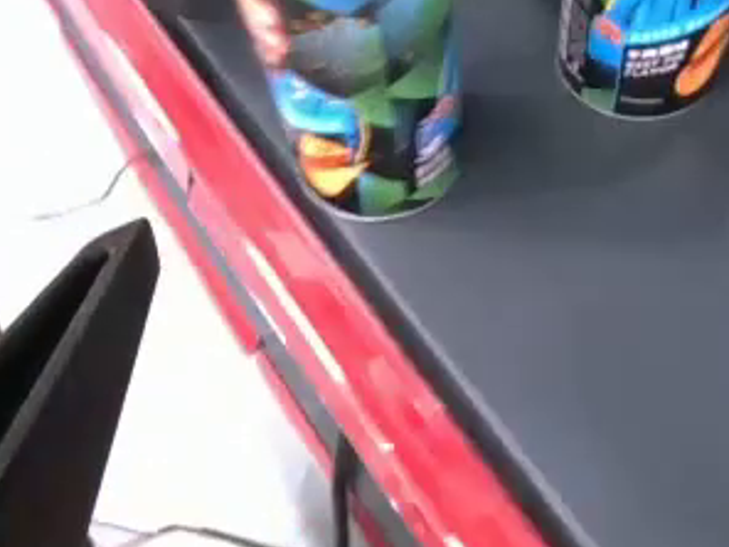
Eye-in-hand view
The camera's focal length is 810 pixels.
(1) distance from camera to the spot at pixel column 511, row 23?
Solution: about 34.7 cm
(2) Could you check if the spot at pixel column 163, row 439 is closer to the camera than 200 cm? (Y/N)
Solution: Y
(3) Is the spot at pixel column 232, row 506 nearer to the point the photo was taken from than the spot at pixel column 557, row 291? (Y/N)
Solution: N
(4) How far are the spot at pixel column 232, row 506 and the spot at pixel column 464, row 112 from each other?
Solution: about 96.6 cm
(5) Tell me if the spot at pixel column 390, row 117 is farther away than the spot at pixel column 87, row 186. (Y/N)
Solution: N
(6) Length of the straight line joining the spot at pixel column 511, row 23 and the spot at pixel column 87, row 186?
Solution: about 135.9 cm
